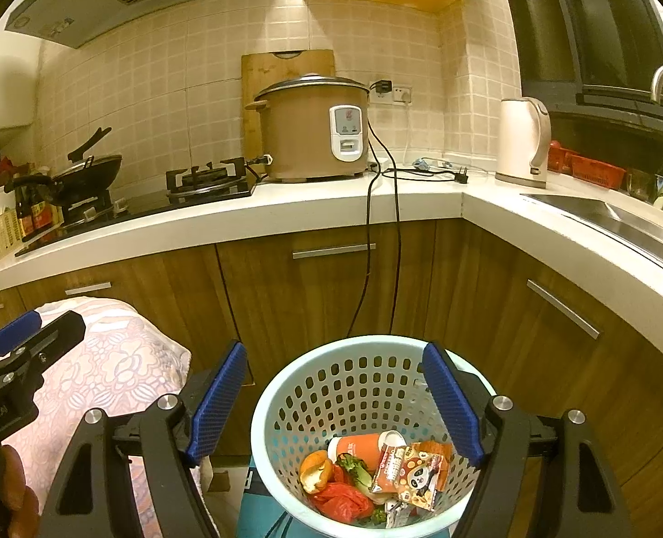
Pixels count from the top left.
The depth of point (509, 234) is 36 cm.
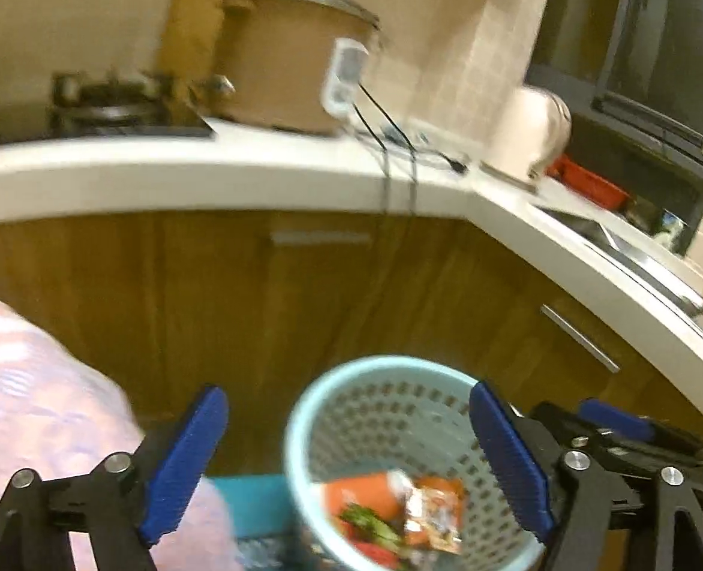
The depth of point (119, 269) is 34 cm.
